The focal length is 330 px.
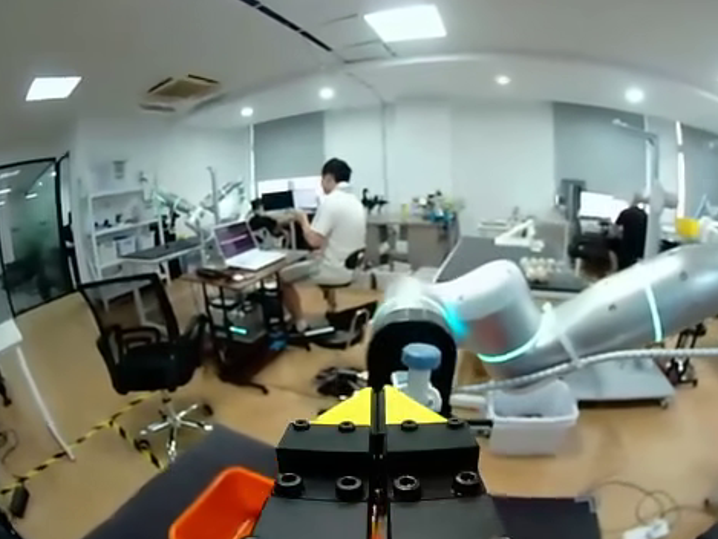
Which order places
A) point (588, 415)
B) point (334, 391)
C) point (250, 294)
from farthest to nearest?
point (250, 294)
point (334, 391)
point (588, 415)

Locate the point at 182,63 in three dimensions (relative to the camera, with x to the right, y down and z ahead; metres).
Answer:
(-1.798, -2.051, 2.427)

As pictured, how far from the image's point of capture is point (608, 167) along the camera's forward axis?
366.9cm

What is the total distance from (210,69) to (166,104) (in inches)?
50.03

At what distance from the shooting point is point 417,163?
15.133ft

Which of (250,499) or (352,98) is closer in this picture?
(250,499)

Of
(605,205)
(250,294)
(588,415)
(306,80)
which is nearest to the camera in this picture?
(588,415)

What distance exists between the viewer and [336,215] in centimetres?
225.9

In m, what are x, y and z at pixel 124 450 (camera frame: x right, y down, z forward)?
(-1.287, 0.979, 1.215)

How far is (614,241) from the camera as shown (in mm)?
3158

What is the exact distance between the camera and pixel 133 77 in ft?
7.696

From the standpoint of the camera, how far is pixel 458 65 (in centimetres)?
289.4

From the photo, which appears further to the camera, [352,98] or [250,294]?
[352,98]

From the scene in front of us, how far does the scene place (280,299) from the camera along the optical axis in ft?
7.744

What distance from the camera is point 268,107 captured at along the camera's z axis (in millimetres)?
4624

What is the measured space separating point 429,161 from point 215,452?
4.673m

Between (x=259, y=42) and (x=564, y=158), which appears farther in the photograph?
(x=564, y=158)

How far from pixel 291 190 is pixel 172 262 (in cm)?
244.1

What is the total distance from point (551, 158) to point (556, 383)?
3959mm

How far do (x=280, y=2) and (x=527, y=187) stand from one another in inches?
158.87

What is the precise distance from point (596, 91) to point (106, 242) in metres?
6.668

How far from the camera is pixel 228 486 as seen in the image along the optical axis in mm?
340

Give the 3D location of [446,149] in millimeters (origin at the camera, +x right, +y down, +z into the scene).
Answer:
(1259, -1756, 4398)
